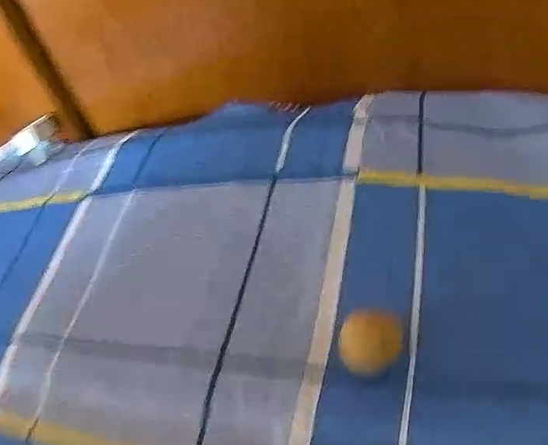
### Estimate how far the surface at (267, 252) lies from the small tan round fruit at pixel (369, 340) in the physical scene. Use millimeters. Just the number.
77

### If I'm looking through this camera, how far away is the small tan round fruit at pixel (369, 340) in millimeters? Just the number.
170

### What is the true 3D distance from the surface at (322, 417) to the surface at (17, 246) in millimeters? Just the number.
243

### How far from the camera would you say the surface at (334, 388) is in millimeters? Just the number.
176

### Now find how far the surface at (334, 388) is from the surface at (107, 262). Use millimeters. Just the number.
151

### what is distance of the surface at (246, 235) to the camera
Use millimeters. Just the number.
242

